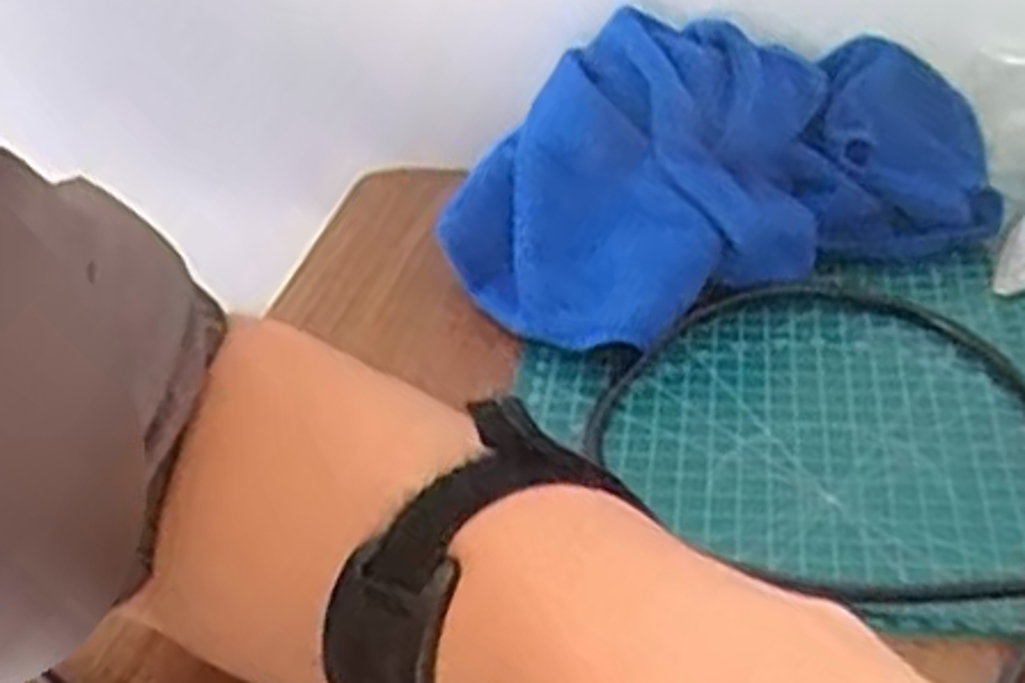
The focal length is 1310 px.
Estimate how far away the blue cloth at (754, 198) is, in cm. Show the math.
Edge pixels: (439, 247), (951, 86)
Real span ≈ 22.1 cm
Apparent span = sqrt((951 - 439)^2 + (247 - 86)^2) = 537 px
Depth = focal length * real span / apparent span = 1310 * 22.1 / 537 = 53.9 cm
